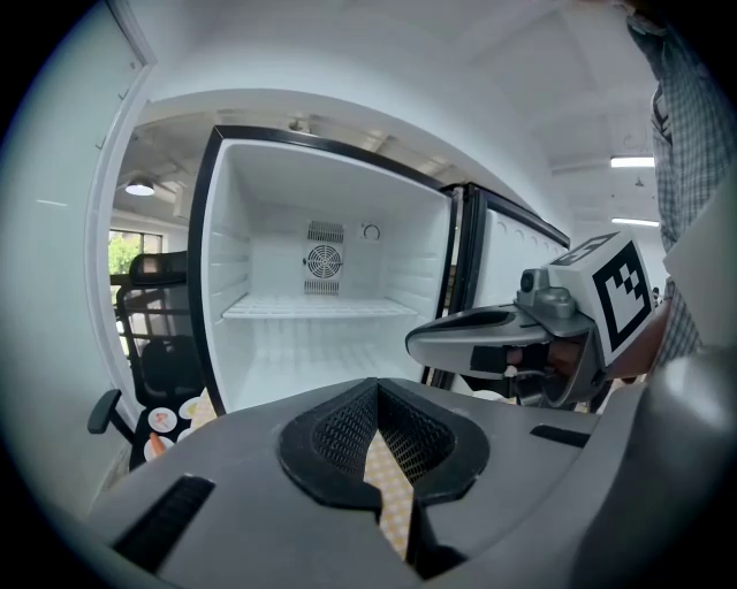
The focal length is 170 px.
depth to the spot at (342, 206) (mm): 365
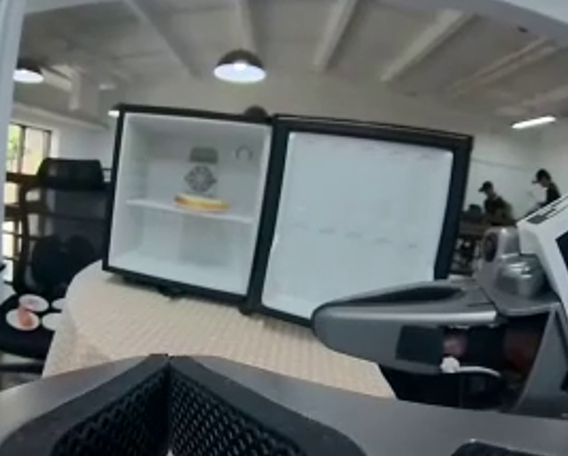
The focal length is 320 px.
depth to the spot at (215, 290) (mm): 788
